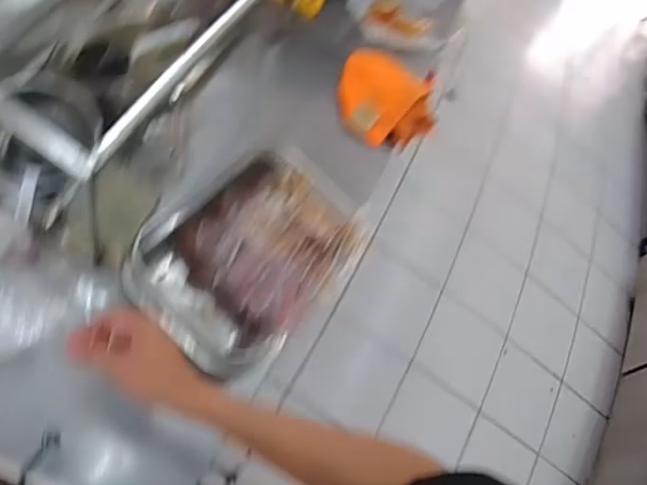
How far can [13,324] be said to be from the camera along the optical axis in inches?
24.34

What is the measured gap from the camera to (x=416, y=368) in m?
1.810

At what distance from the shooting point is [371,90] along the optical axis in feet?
3.215

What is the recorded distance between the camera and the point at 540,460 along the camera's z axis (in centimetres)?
181.2

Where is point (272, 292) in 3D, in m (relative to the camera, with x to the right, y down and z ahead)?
(-0.065, 0.064, 0.729)

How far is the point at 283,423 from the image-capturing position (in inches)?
19.63

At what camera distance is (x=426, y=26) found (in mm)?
1197

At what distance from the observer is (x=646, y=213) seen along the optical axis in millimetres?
2509

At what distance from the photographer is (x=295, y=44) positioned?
1065mm

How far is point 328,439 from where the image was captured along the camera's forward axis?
19.88 inches
